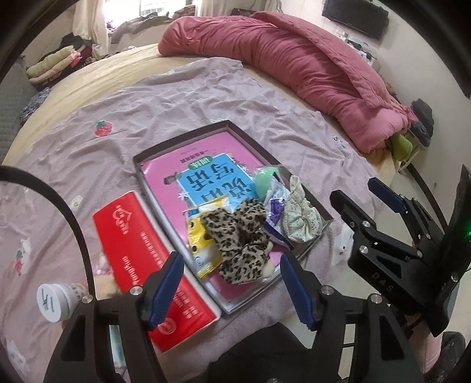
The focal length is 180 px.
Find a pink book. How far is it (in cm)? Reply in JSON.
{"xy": [176, 188], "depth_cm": 30.1}
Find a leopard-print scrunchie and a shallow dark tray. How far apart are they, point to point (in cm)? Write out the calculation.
Leopard-print scrunchie: pixel (238, 239), depth ≈ 20.0 cm
Shallow dark tray: pixel (177, 140), depth ≈ 33.6 cm
Gap in the image plane ≈ 20.6 cm
Depth gap = 33.6 − 20.0 = 13.6 cm
Total distance = √(gap in the image plane² + depth gap²) = √(20.6² + 13.6²) = 24.7 cm
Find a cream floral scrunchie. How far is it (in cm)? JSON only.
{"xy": [300, 218], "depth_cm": 25.0}
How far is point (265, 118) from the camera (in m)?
0.43
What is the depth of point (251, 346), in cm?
21.2
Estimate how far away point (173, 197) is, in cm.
29.1
